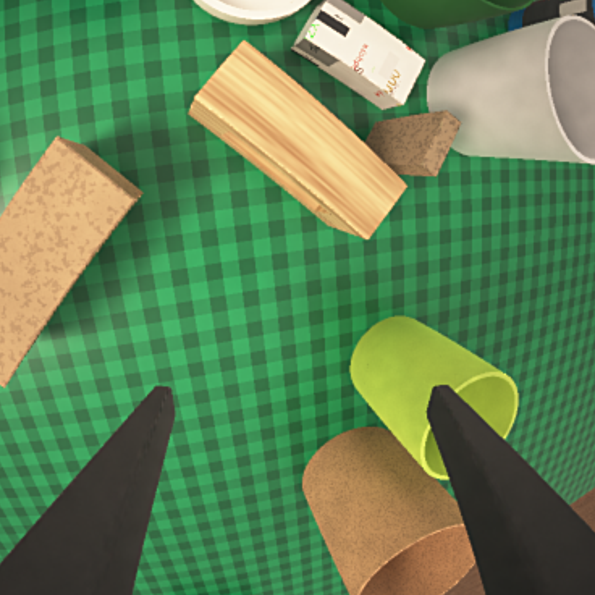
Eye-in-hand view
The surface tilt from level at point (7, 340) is 0°.
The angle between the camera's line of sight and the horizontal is 66°.
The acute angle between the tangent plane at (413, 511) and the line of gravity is 1°.
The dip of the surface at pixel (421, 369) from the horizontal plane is 90°.
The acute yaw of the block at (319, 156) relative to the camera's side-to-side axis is 40°.
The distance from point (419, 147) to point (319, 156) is 46 millimetres.
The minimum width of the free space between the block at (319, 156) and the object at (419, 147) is 4 millimetres.
